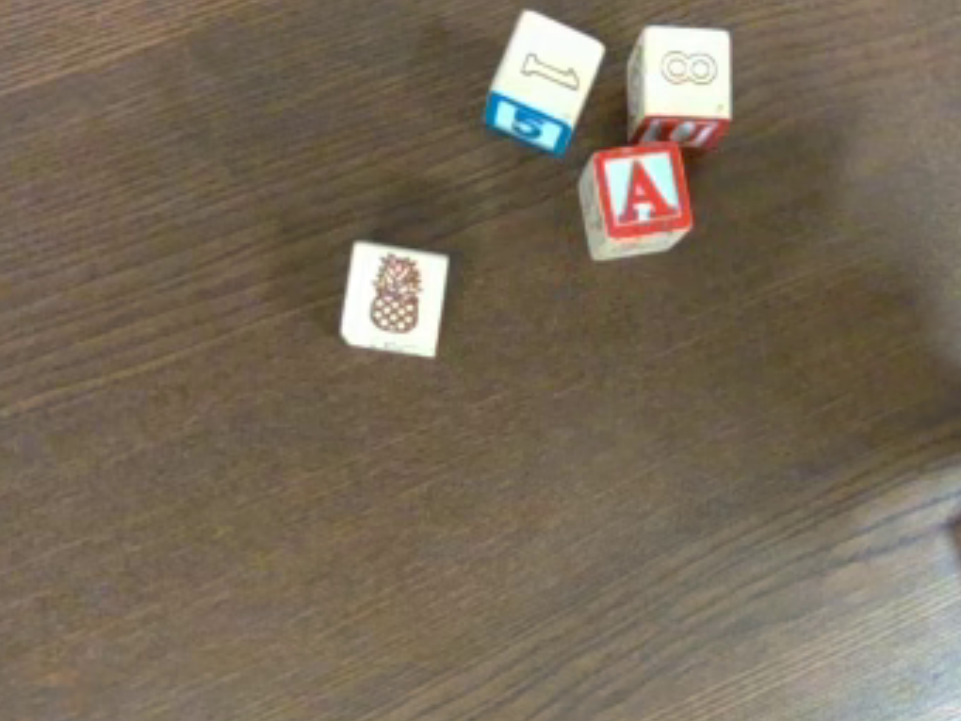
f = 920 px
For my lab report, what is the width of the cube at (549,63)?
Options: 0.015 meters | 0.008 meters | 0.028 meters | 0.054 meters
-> 0.028 meters
